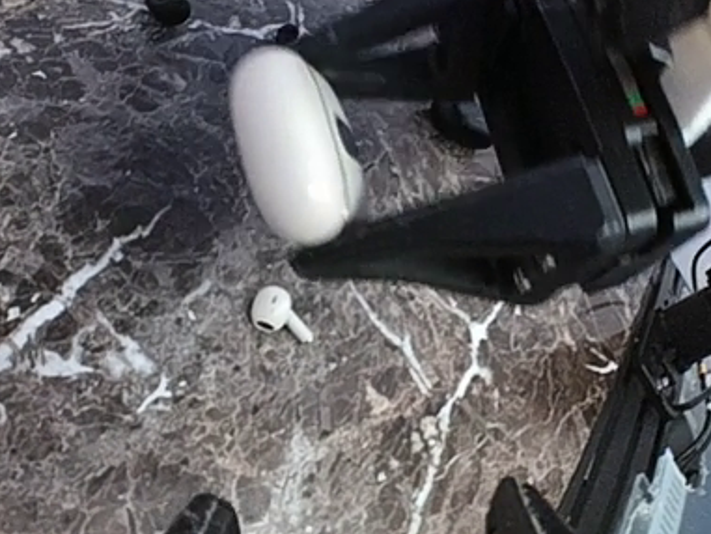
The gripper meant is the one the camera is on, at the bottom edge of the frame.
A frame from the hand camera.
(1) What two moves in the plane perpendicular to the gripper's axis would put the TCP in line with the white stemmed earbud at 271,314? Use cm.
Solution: left: 3.5, then down: 6.3
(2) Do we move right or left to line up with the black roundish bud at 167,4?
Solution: left
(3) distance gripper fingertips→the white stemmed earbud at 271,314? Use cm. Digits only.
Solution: 16.1
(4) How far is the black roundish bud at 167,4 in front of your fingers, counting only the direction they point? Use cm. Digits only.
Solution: 25.5
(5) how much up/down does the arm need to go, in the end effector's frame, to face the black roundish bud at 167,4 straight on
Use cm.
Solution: up: 4.3
